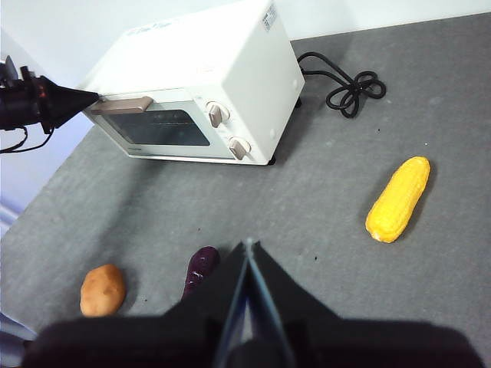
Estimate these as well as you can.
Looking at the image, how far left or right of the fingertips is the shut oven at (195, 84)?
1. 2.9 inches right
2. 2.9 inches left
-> 2.
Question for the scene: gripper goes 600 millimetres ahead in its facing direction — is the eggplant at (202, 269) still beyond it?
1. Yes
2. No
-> 2.
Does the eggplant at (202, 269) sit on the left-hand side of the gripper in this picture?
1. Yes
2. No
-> 1.
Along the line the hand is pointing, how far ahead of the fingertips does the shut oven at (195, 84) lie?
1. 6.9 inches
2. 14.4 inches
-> 2.
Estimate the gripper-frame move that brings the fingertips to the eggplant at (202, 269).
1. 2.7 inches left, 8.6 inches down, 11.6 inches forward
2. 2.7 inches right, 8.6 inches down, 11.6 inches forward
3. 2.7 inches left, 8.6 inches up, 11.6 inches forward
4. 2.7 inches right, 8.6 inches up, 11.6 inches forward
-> 1.
